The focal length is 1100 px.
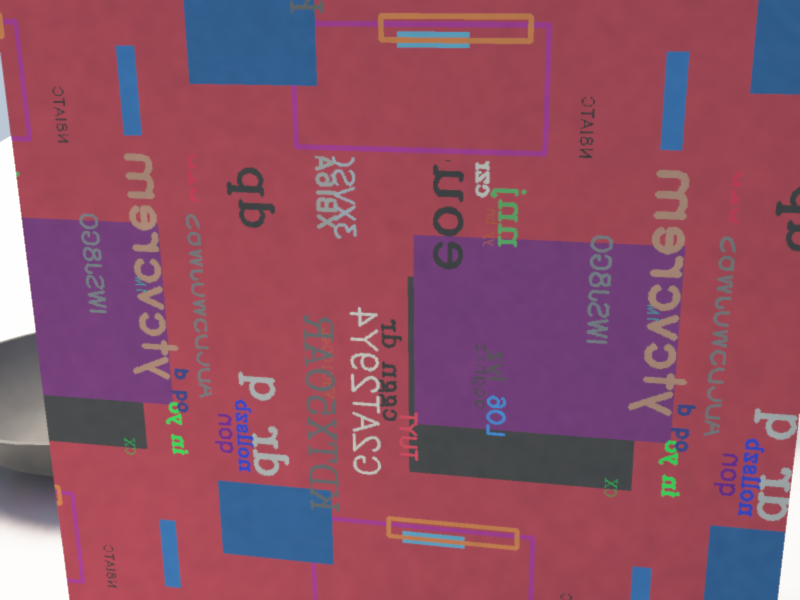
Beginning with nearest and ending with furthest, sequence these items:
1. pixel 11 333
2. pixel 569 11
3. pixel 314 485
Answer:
pixel 569 11
pixel 314 485
pixel 11 333

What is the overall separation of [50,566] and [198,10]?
11.78 inches

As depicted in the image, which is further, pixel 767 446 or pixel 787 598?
pixel 787 598

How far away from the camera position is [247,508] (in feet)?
1.092

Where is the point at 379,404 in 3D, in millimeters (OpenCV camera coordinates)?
(-6, 30, 313)

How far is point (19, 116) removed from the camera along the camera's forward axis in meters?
0.307

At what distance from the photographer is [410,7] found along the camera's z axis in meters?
0.275

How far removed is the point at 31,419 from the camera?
62.4 centimetres

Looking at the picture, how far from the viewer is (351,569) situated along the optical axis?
33.2 cm

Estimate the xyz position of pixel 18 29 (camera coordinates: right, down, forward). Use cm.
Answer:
(-10.4, -7.4, 29.8)

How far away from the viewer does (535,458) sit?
30.8 centimetres

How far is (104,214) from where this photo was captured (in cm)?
31.1

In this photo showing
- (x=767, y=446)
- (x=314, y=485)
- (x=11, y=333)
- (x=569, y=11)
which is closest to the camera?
(x=569, y=11)

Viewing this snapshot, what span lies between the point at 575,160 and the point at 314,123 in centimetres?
6.9

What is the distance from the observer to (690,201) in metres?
0.277

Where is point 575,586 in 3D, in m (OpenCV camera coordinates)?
(0.051, 0.083, 0.319)

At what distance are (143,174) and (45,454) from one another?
0.850ft

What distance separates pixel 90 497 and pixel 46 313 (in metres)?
0.061

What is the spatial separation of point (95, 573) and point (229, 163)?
0.478 ft

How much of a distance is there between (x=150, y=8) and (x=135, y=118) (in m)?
0.030

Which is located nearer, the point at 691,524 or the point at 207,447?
the point at 691,524

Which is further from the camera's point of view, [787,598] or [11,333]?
[11,333]

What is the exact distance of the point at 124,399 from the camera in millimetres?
329
